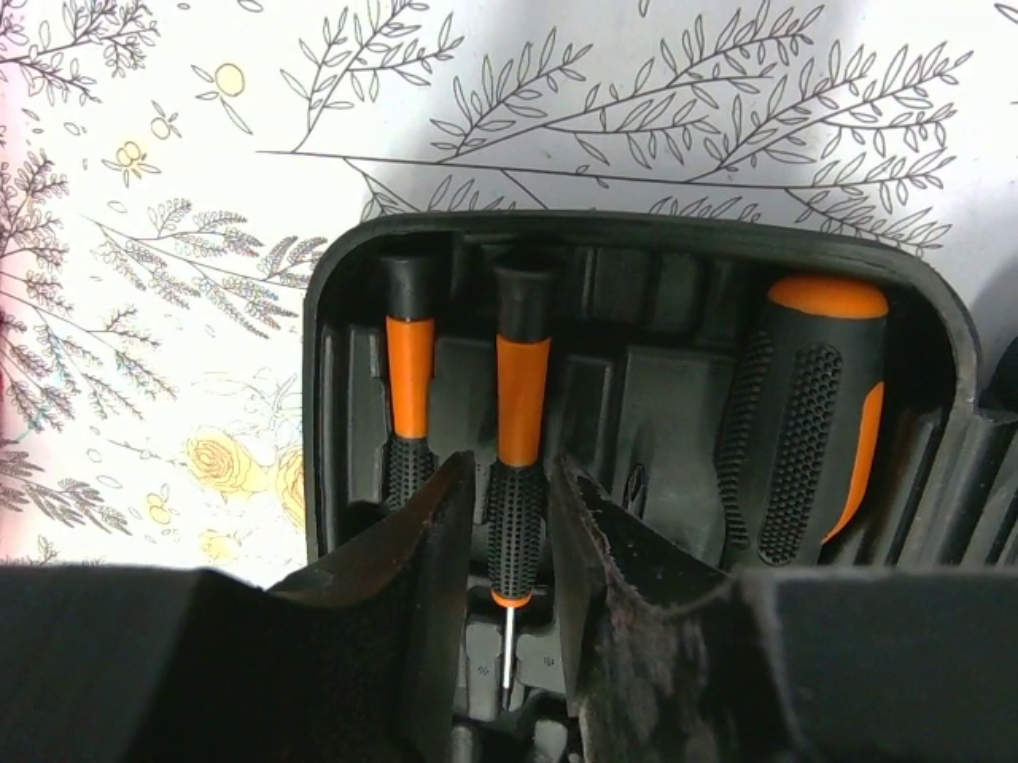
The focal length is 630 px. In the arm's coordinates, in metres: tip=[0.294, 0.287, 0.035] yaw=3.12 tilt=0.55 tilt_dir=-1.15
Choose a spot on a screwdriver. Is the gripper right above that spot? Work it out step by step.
Screwdriver: pixel (800, 422)
Where the gripper would land: (513, 464)
Offset right in the image ≈ 0.061 m
Offset up in the image ≈ 0.020 m
Image right, in the arm's axes = (cos(yaw), sin(yaw)) = (cos(3.12), sin(3.12)) = (-1.000, 0.022)
Image up, in the arm's axes = (-sin(yaw), cos(yaw)) = (-0.022, -1.000)
Move = offset right × image right + offset up × image up = 0.061 × (-1.000, 0.022) + 0.020 × (-0.022, -1.000) = (-0.061, -0.019) m
Goal = tip + move = (0.294, 0.287) + (-0.061, -0.019) = (0.233, 0.268) m
Length of the move = √((-0.061)² + (-0.019)²) = 0.064 m
Lined up (within 0.02 m)? 0.064 ≥ 0.02, so no
